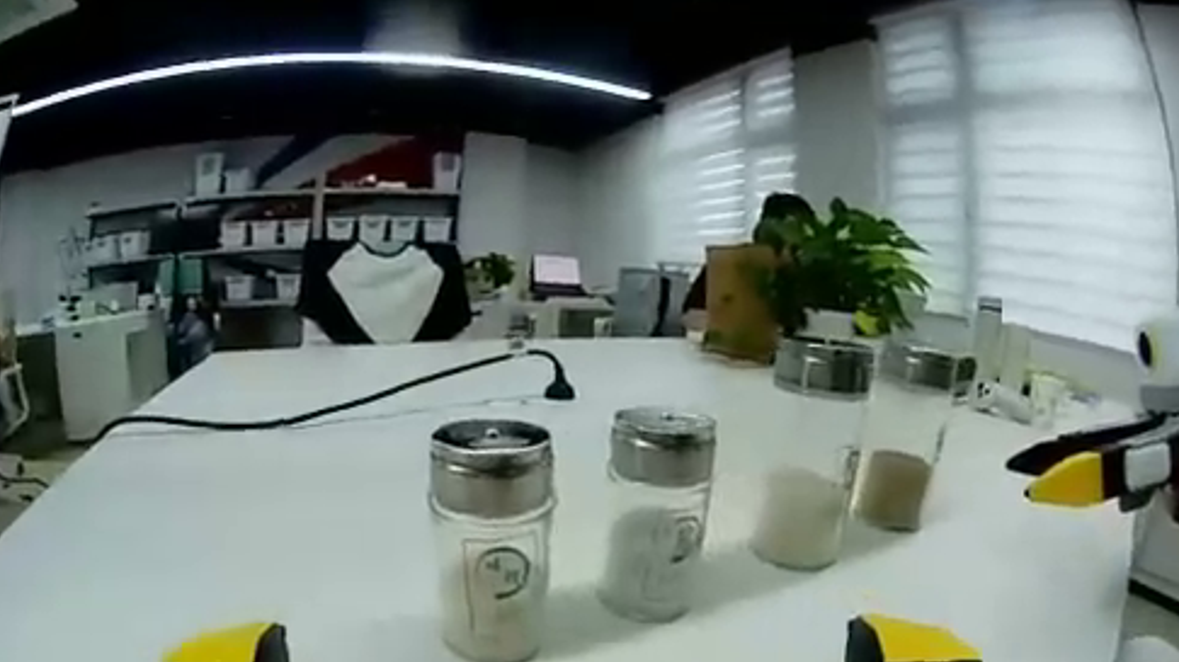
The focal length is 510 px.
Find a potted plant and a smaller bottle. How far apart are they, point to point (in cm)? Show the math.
Potted plant: at (843, 263), depth ≈ 84.4 cm
Smaller bottle: at (661, 447), depth ≈ 19.6 cm
Difference in the image plane ≈ 55.5 cm
Depth difference = 84.4 − 19.6 = 64.8 cm
Distance = √(difference in the image plane² + depth difference²) = √(55.5² + 64.8²) = 85.3 cm
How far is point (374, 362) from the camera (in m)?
0.841
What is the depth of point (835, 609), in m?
0.211
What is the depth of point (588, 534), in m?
0.290
